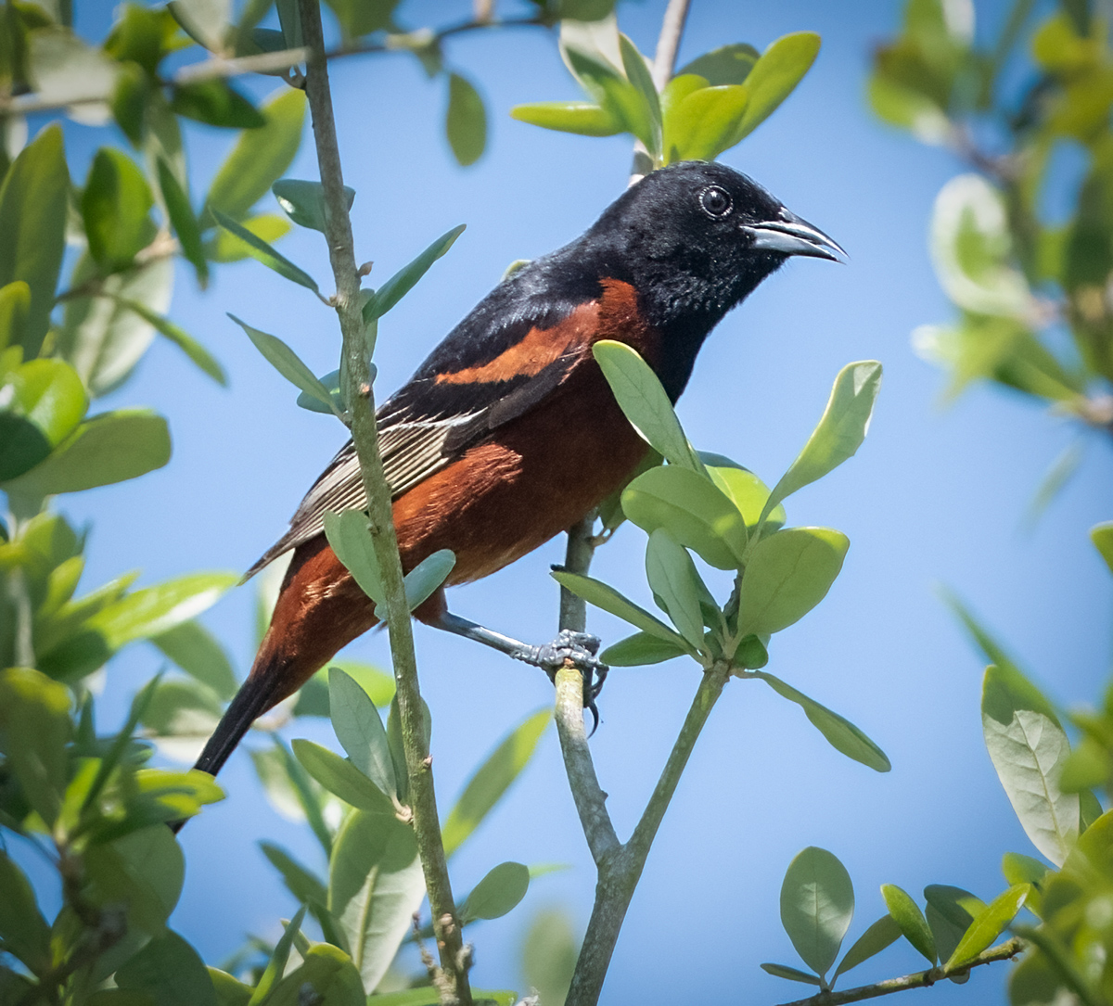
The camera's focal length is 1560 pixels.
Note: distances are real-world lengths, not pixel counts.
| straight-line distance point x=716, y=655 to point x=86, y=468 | 9 cm |
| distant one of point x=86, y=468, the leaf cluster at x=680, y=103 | the leaf cluster at x=680, y=103 |
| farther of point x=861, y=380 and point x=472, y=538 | point x=472, y=538 |
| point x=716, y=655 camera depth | 22 cm |
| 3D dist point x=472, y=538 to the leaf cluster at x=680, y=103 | 11 cm |
